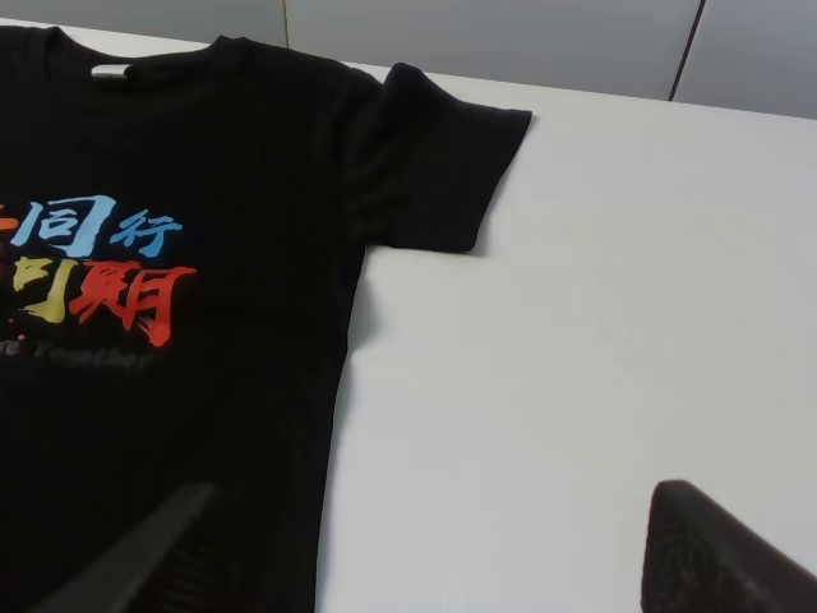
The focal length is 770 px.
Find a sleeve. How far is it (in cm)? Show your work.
Pixel: (421, 156)
Edge pixels: (330, 133), (492, 196)
Size in pixels = sqrt((492 - 330)**2 + (196 - 133)**2) = 174 px
True size ~ 13.4 cm
Distance from the camera = focal length * true size / size in pixels = 770 * 13.4 / 174 = 59.3 cm
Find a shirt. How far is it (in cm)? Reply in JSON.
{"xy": [197, 198], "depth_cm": 53.4}
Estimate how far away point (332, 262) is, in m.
0.504
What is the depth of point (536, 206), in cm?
55.3
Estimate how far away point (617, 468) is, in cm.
41.8
